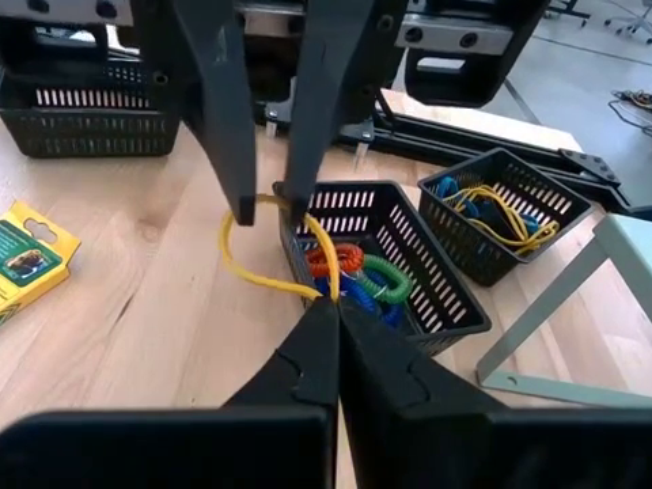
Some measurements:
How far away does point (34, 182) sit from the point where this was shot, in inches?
About 13.9 inches.
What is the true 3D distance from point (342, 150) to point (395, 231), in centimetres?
About 17.2 centimetres.
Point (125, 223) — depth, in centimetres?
About 34.6 centimetres.
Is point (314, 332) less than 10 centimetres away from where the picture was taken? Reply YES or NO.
YES.
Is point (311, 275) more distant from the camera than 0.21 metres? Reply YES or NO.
YES.
